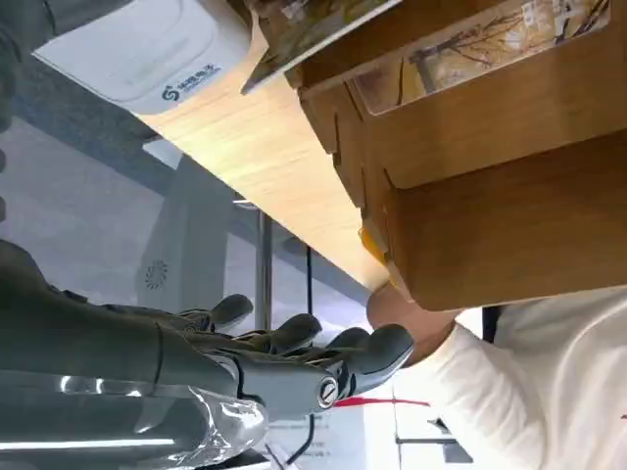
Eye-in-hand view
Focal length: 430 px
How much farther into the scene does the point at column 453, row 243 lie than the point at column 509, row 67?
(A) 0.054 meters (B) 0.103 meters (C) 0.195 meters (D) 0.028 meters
(D)
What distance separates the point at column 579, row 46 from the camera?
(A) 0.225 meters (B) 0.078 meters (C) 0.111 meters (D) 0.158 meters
(D)
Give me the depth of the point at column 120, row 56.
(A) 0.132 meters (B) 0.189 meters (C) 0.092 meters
(B)
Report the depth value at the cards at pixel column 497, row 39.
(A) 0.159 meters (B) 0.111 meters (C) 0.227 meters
(A)
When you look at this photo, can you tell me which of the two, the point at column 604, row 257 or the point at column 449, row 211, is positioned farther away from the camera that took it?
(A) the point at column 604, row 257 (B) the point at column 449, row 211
(B)
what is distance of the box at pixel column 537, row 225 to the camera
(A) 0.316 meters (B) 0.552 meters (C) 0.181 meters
(C)
